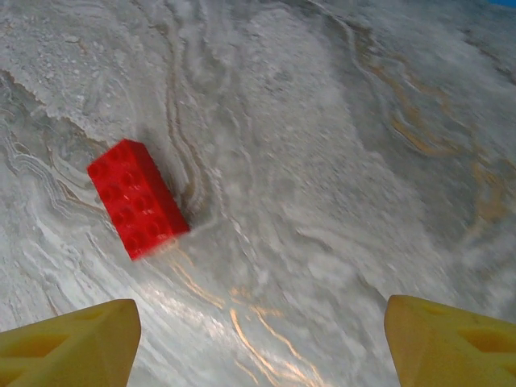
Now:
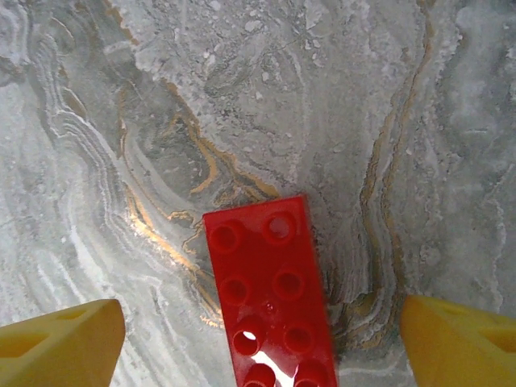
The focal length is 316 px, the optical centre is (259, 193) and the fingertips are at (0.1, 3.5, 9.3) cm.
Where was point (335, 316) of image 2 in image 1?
[179, 203]
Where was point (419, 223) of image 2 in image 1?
[199, 134]
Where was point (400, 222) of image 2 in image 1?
[190, 138]
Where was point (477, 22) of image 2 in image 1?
[188, 33]
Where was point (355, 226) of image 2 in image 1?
[172, 150]
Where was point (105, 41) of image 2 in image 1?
[29, 110]
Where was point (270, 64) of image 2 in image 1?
[108, 88]
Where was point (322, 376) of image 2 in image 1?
[162, 224]
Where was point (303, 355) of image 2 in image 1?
[144, 212]
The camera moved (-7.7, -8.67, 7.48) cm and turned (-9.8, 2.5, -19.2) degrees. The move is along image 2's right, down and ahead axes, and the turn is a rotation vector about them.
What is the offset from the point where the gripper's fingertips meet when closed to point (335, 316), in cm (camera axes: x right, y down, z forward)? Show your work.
Same point in image 1: (179, 203)
Lens distortion: small
With the camera's turn undone = (179, 203) rotated by (9.8, -2.5, 19.2) degrees = (173, 119)
Disparity in y = 119 - 316 = -197 px
Pixels from centre = 119 - 193 = -74 px
Depth = (focal length · move down - pixels from centre · move ahead) / disparity = (316 · (-8.67) - (-74) · 7.48) / (-197) = (-2739.72 - (-553.52)) / (-197) = -2186.2 / (-197) = 11.1 cm
Right of the camera = (x - centre x) · depth / focal length = (335 - 259) · 11.1 / 316 = 2.7 cm
Down from the camera = (y - centre y) · depth / focal length = (316 - 193) · 11.1 / 316 = 4.3 cm
Offset = (right, down, depth) - fingertips = (2.7, 4.3, 11.1) - (0.1, 3.5, 9.3) = (2.6, 0.8, 1.8) cm
Would closing now pinch that exact spot? maybe
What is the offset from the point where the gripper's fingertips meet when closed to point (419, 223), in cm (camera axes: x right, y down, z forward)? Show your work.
Same point in image 1: (199, 134)
Lens distortion: small
With the camera's turn undone = (199, 134) rotated by (9.8, -2.5, 19.2) degrees = (215, 56)
Disparity in x = 215 - 419 = -204 px
Pixels from centre = 215 - 259 = -44 px
Depth = (focal length · move right - pixels from centre · move ahead) / disparity = (316 · (-7.7) - (-44) · 7.48) / (-204) = (-2433.2 - (-329.12)) / (-204) = -2104.08 / (-204) = 10.3 cm
Right of the camera = (x - centre x) · depth / focal length = (419 - 259) · 10.3 / 316 = 5.2 cm
Down from the camera = (y - centre y) · depth / focal length = (223 - 193) · 10.3 / 316 = 1.0 cm
Offset = (right, down, depth) - fingertips = (5.2, 1.0, 10.3) - (0.1, 3.5, 9.3) = (5.1, -2.5, 1.0) cm
Would closing now pinch that exact spot? no
